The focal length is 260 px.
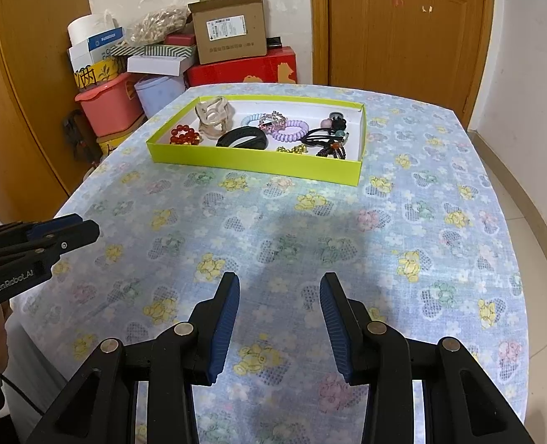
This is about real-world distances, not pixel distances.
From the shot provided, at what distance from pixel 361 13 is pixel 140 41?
0.820 metres

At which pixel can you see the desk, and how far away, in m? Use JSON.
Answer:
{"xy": [424, 170], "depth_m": 0.275}

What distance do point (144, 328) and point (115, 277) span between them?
67 mm

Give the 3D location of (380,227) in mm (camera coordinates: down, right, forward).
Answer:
(5, 101, 226)

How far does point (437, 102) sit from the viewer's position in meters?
0.985

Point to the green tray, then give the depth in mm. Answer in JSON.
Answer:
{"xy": [254, 164], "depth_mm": 282}

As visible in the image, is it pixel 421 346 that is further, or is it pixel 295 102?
pixel 295 102

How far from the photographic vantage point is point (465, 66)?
807 millimetres

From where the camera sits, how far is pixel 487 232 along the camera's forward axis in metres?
0.205

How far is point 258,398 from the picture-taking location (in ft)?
0.466

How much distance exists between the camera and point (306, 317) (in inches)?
7.06

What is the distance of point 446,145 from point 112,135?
3.450 feet

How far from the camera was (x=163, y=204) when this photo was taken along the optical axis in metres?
0.271

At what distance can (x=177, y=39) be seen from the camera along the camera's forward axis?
65.1 cm

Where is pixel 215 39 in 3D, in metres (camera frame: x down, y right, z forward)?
(-0.632, -0.207, 0.702)

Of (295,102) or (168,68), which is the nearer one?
(295,102)

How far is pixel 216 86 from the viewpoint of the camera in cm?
51.3

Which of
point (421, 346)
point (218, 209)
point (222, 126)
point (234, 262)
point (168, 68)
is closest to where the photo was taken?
point (421, 346)

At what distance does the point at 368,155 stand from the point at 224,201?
18.6cm
